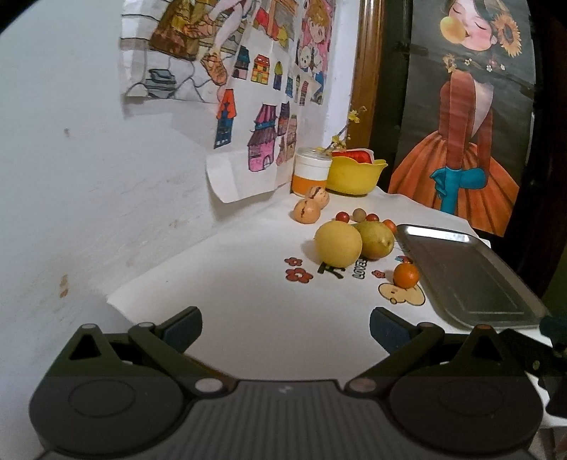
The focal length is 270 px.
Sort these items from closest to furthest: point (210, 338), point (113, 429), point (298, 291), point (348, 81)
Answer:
1. point (113, 429)
2. point (210, 338)
3. point (298, 291)
4. point (348, 81)

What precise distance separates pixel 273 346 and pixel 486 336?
6.04 inches

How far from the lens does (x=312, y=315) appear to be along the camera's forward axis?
23.4cm

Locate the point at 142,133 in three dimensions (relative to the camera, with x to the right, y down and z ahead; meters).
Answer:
(-0.131, -0.102, 0.198)

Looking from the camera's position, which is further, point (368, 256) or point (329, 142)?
point (329, 142)

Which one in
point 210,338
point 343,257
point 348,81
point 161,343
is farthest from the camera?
point 348,81

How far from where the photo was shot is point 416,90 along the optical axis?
79.1 centimetres

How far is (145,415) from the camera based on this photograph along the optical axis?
0.044 metres

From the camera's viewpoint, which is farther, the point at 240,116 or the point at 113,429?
the point at 240,116

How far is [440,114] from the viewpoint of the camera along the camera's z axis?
0.796m

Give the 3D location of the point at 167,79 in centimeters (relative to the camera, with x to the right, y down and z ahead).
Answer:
(-11.5, -16.0, 19.8)

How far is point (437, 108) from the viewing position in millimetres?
791

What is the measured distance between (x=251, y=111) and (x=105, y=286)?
0.297 m

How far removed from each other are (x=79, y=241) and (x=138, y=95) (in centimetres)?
13.5

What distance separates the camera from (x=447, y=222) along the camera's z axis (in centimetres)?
60.1

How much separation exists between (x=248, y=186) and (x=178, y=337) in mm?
320

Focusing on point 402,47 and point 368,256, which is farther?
point 402,47

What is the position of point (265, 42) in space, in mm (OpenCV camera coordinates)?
(-31, -308, 311)

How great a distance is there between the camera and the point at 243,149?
366 millimetres

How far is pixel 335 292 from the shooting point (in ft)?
0.889

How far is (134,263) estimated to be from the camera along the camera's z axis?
233mm

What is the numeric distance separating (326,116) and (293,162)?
293mm

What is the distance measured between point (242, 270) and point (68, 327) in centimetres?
19.3
